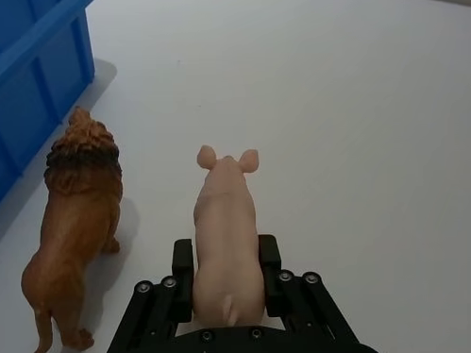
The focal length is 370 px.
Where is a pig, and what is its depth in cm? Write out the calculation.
Location: (225, 222)
Edges: (195, 236), (257, 236)
Span in pixels = 257 − 195 = 62 px
Real span ≈ 2.6 cm
Depth = focal length × real span ÷ span in pixels = 370 × 2.6 ÷ 62 = 15.5 cm
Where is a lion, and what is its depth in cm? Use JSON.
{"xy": [79, 212], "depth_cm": 15.5}
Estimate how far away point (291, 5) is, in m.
0.392
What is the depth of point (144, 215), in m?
0.215
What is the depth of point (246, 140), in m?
0.260
